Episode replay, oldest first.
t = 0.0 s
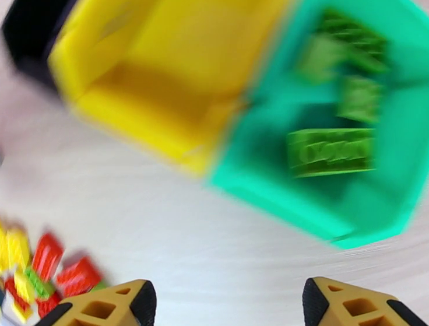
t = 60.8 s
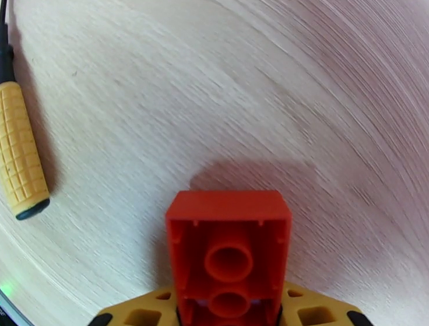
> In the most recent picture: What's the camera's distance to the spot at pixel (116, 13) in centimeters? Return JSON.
{"value_cm": 7.0}
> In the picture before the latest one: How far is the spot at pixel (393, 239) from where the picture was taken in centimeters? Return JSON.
{"value_cm": 18.5}
